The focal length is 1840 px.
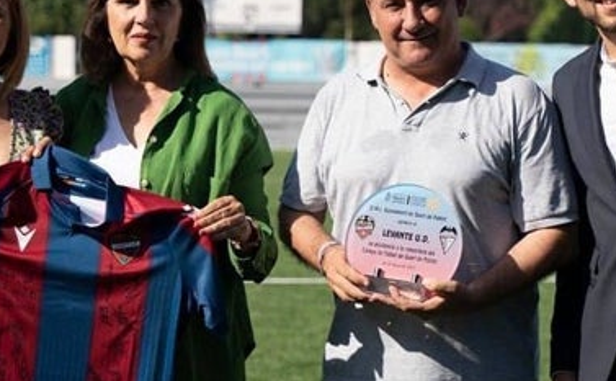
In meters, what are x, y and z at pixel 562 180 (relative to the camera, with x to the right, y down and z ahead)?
(0.59, -0.02, 4.25)

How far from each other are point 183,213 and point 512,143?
784mm

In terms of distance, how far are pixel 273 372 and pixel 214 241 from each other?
452cm

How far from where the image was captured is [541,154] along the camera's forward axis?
425 centimetres

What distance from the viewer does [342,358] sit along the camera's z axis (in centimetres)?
444

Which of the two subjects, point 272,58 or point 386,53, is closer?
point 386,53

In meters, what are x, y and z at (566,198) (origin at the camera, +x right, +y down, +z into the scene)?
(0.60, 0.02, 4.25)

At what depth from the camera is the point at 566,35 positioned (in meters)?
37.2

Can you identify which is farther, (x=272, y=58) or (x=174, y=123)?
(x=272, y=58)

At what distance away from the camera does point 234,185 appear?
4.47 m

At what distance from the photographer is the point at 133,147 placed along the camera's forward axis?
14.7 ft

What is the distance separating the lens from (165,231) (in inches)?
171

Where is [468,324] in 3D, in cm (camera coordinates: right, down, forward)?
(38, 32, 434)

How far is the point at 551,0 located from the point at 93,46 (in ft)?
133

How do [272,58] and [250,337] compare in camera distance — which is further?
[272,58]

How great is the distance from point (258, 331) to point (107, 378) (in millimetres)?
5512

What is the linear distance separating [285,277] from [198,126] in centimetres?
751

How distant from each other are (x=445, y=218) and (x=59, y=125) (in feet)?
3.21

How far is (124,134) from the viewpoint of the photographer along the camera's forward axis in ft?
14.8

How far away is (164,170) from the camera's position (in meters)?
4.44

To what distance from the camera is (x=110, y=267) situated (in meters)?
4.37
